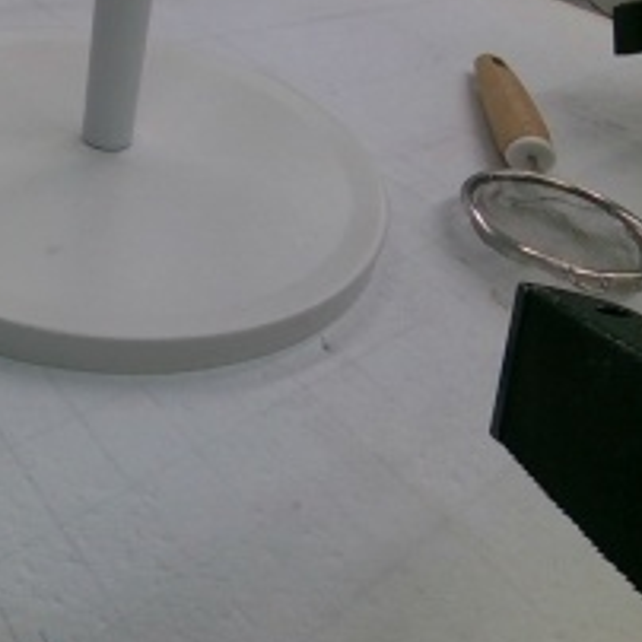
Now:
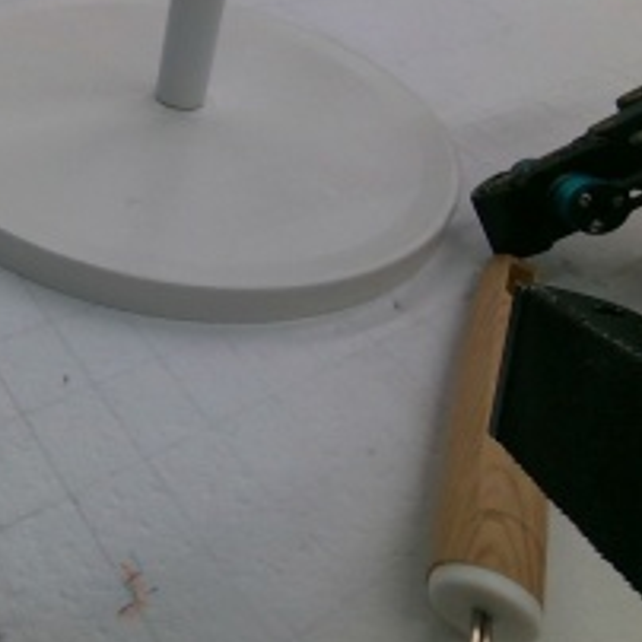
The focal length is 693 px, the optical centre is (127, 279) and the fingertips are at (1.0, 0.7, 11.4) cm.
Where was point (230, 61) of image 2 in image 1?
[160, 98]
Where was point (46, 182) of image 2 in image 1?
out of view
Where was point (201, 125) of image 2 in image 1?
[128, 167]
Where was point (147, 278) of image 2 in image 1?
[66, 331]
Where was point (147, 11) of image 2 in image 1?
[74, 48]
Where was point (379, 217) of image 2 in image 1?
[308, 256]
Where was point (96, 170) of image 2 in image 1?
[18, 217]
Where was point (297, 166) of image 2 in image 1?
[224, 206]
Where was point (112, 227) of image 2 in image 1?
[32, 278]
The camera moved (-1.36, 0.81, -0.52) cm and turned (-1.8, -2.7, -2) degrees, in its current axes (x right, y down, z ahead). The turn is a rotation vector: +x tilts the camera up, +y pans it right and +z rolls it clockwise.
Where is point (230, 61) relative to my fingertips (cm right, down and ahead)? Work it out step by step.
Match in image 1: (160, 98)
Lens distortion: small
Corrected for the turn = (160, 98) rotated by (1.8, 2.7, 2) degrees = (200, 76)
Shift in x = 200 - 230 = -30 px
Pixels from centre = 200 - 127 = 73 px
Depth = (focal length × move right - pixels from centre × move ahead) / shift = (693 × (-1.36) - 73 × (-0.52)) / (-30) = (-942.48 - (-37.96)) / (-30) = -904.52 / (-30) = 30.2 cm
Right of the camera = (x - centre x) × depth / focal length = (230 - 127) × 30.2 / 693 = 4.5 cm
Down from the camera = (y - centre y) × depth / focal length = (61 - 279) × 30.2 / 693 = -9.5 cm
From the fingertips = (right, down, depth) - fingertips = (4.5, -9.5, 30.2) - (1.0, 0.7, 11.4) = (3.5, -10.2, 18.8) cm
Between the fingers? no
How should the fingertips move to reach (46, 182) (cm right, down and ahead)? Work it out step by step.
Match in image 1: out of view, so can't triangulate
Depth ≈ 21.8 cm
Right of the camera = (x - centre x) × depth / focal length = (46 - 127) × 21.8 / 693 = -2.5 cm
Down from the camera = (y - centre y) × depth / focal length = (182 - 279) × 21.8 / 693 = -3.1 cm
From the fingertips = (right, down, depth) - fingertips = (-2.5, -3.1, 21.8) - (1.0, 0.7, 11.4) = (-3.5, -3.8, 10.4) cm
Between the fingers? no
